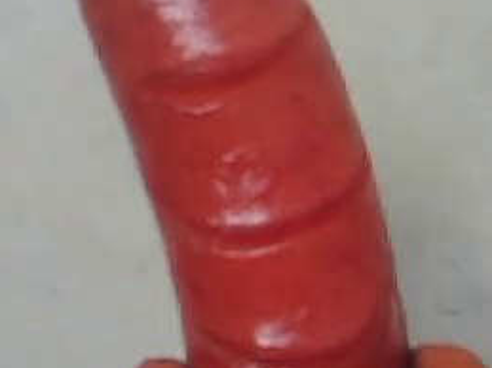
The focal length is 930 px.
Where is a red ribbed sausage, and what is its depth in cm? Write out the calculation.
Pixel: (227, 80)
Opposite edges: (171, 259), (381, 208)
Size in the image = sqrt((381 - 171)^2 + (259 - 208)^2) = 216 px
True size ≈ 2.4 cm
Depth = focal length * true size / size in the image = 930 * 2.4 / 216 = 10.3 cm
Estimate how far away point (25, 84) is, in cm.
20.2
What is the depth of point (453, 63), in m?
0.204
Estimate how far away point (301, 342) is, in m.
0.100
